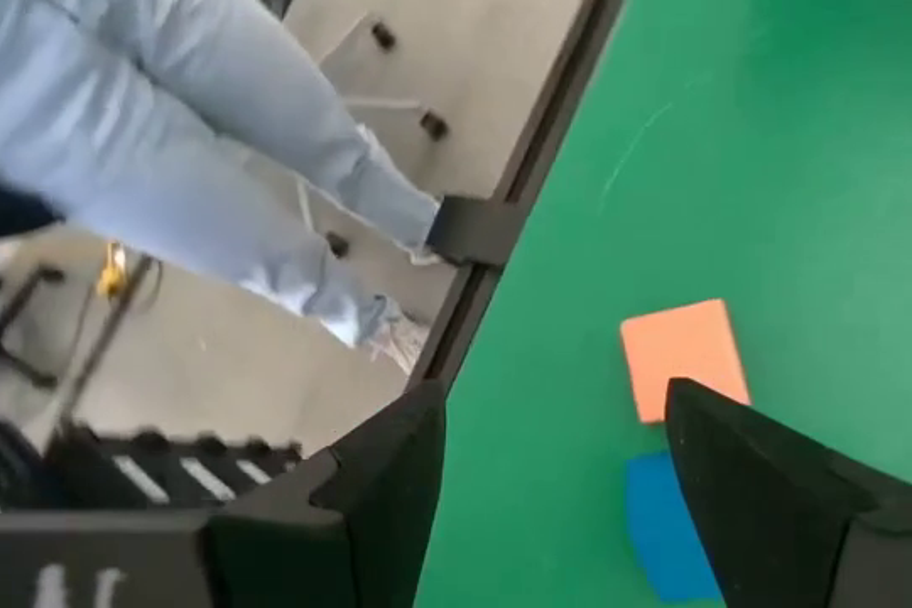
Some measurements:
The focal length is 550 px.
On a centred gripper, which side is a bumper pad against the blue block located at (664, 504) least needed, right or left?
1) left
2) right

1)

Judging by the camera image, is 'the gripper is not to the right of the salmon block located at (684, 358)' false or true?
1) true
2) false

1)

